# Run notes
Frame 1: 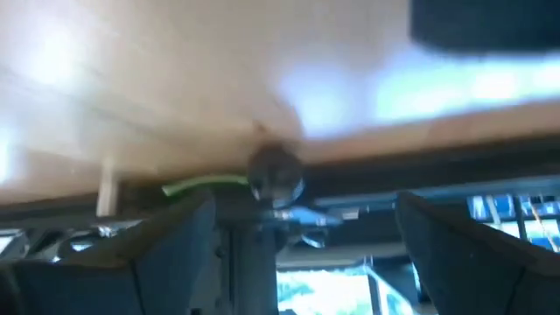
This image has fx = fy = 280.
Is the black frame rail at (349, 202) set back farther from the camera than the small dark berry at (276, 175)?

Yes.

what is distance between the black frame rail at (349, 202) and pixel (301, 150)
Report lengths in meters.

0.050

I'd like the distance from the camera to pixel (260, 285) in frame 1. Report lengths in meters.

0.162

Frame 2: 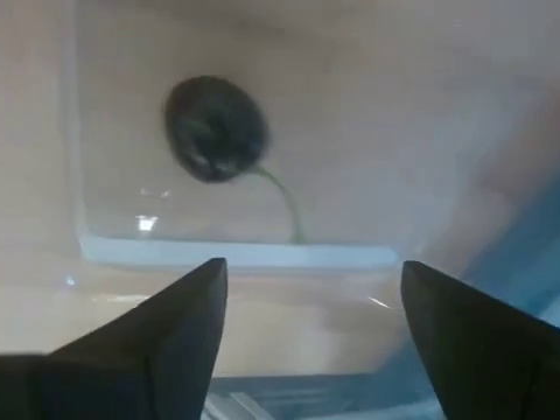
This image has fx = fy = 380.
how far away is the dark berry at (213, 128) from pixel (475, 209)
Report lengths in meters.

0.112

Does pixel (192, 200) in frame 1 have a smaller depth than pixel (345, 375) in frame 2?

Yes.

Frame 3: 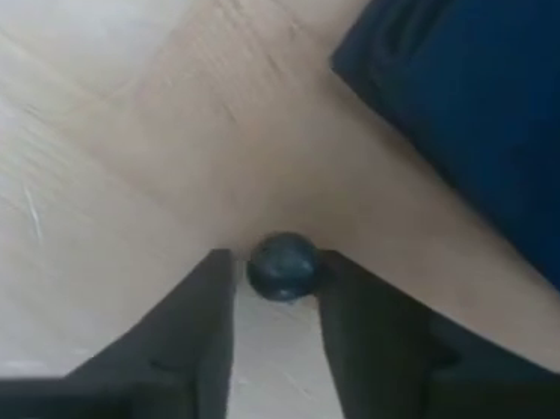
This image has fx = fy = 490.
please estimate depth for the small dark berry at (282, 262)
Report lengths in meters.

0.099

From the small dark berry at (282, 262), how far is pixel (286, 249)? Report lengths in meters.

0.003

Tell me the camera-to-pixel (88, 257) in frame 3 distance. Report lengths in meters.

0.097

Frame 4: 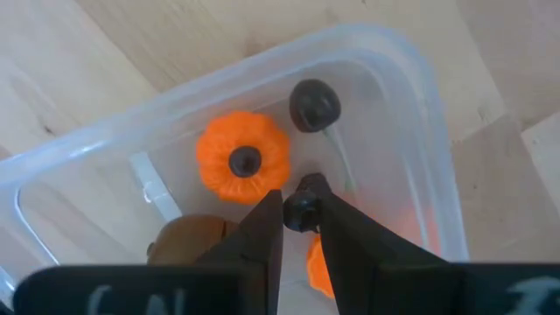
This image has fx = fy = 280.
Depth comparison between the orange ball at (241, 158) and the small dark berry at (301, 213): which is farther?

orange ball

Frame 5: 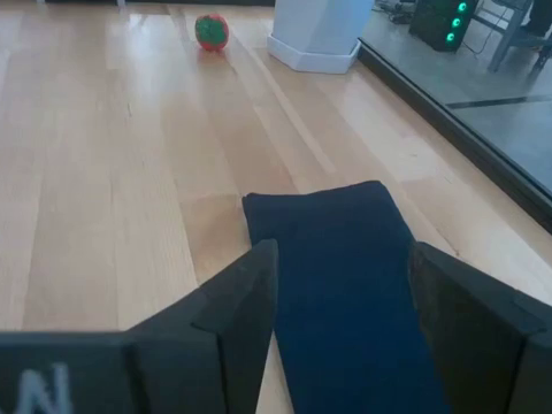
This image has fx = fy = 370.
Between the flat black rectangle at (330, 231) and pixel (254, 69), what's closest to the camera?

flat black rectangle at (330, 231)

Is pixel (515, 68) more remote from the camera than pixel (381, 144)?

Yes.

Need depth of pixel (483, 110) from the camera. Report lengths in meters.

2.250

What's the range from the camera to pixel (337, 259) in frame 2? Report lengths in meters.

0.157

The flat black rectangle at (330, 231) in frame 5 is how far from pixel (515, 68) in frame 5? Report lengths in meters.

3.412

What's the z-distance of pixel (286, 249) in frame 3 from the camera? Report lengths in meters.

0.100

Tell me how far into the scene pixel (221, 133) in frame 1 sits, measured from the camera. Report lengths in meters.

0.093

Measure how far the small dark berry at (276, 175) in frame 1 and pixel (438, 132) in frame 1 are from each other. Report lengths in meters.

0.063

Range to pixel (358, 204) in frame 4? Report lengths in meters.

0.168

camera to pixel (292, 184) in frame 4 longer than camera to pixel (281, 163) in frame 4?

Yes.

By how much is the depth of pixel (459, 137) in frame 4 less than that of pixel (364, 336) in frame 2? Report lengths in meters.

0.049

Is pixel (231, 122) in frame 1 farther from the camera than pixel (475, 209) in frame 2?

No.

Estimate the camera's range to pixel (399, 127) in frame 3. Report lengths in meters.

0.095

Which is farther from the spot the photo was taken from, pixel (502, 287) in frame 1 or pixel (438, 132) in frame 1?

pixel (438, 132) in frame 1

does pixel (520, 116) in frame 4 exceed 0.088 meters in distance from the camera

Yes.

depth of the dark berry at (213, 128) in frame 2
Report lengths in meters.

0.109

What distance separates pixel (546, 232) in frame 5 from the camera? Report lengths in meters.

0.304

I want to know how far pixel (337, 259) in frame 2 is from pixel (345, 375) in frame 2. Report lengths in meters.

0.104

